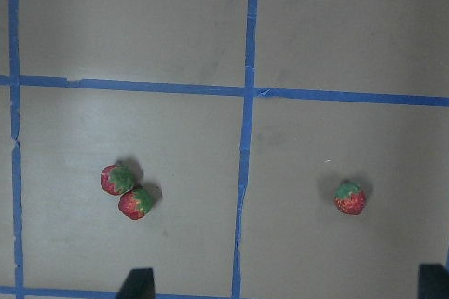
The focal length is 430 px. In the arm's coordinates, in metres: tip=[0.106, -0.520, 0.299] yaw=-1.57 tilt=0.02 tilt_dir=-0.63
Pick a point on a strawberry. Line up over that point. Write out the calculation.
Strawberry: pixel (349, 197)
Spot straight below the gripper: (262, 148)
Offset right in the image: about 0.087 m
Offset up in the image: about -0.049 m
Image right, in the arm's axes = (cos(yaw), sin(yaw)) = (cos(-1.57), sin(-1.57)) = (0.001, -1.000)
Image up, in the arm's axes = (-sin(yaw), cos(yaw)) = (1.000, 0.001)
Move = offset right * image right + offset up * image up = 0.087 * (0.001, -1.000) + (-0.049) * (1.000, 0.001) = (-0.049, -0.087) m
Target = tip + move = (0.106, -0.520) + (-0.049, -0.087) = (0.057, -0.607) m
Length of the move = sqrt((-0.049)^2 + (-0.087)^2) = 0.100 m
Lined up to begin with (within 0.02 m)? 0.100 >= 0.02, so no
